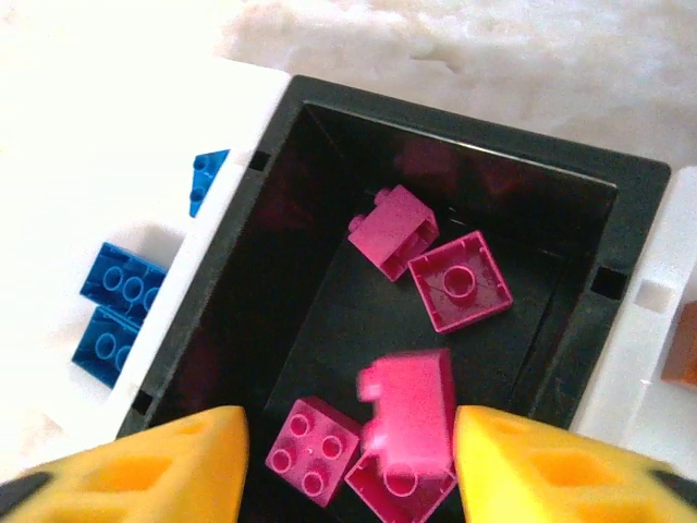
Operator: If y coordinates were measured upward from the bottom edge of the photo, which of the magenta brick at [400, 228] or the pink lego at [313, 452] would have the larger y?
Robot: The magenta brick
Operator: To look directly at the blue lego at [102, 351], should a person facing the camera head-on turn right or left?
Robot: Right
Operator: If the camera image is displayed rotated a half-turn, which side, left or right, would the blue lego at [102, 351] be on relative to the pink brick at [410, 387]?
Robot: Right
